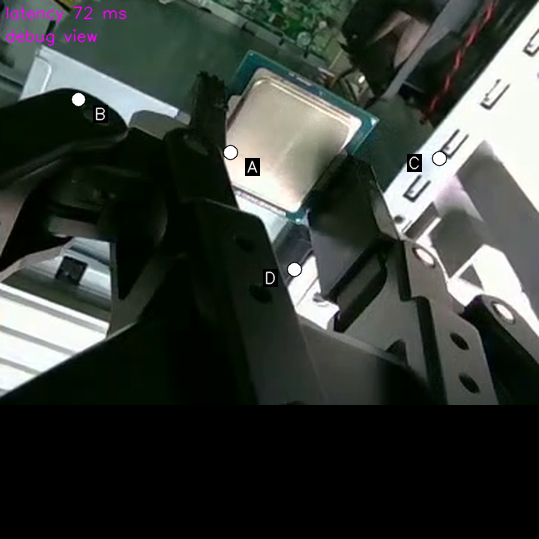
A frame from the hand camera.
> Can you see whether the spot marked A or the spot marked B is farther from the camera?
It would be the spot marked A.
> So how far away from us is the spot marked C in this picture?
It's about 21.8 cm away.
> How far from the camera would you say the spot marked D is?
Its depth is about 24.8 cm.
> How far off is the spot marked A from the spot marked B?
5.1 cm
